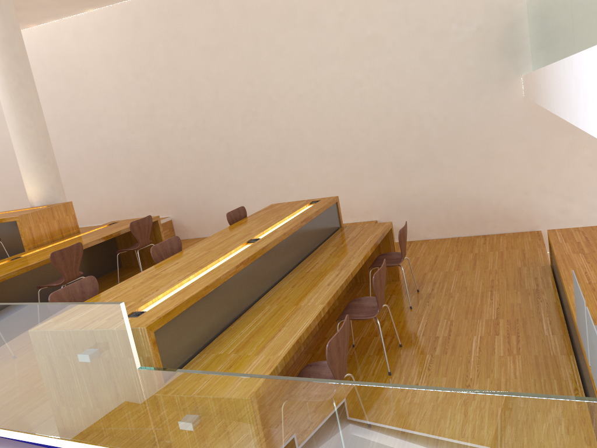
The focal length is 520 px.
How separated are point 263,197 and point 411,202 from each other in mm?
2042

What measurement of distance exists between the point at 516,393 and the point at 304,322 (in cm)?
149

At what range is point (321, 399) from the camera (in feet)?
6.44

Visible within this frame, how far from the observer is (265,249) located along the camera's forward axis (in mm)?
3676

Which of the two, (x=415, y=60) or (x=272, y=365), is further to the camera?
(x=415, y=60)

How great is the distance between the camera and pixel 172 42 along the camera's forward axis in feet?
23.4

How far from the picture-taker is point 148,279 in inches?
131

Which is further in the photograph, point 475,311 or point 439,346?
point 475,311

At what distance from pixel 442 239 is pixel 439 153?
106 centimetres

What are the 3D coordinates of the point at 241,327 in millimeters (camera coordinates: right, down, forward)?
(-338, 615, 3073)

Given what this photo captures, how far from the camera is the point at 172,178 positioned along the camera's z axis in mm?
7674

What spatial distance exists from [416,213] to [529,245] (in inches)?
55.7

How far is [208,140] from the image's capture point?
24.0 ft

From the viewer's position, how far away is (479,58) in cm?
581

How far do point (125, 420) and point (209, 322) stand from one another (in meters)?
0.69

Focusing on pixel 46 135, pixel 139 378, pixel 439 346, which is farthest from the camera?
pixel 46 135

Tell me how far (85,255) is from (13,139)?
66.1 inches

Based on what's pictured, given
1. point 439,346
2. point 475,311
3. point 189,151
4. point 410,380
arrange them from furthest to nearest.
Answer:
point 189,151 → point 475,311 → point 439,346 → point 410,380

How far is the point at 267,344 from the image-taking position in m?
2.77

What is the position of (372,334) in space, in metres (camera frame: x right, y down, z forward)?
(0.58, 0.87, 4.08)

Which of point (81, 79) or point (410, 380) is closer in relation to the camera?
point (410, 380)

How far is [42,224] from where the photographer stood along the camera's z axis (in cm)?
573

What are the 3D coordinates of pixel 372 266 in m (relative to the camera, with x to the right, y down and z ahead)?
(0.65, 0.37, 4.58)
